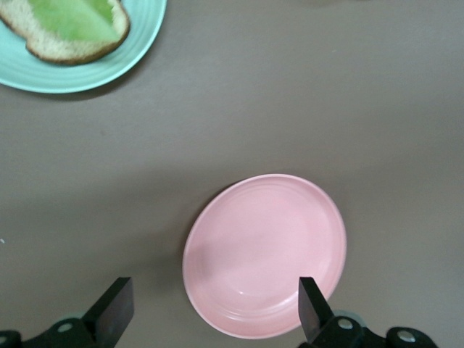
finger alignment to the round sky-blue plate at (23, 72) = left by 17.1 centimetres; up by 14.5 centimetres
lateral gap to the pink plate at (271, 231) = right by 5.5 centimetres
the pink plate at (271, 231) camera range = 34.0 centimetres
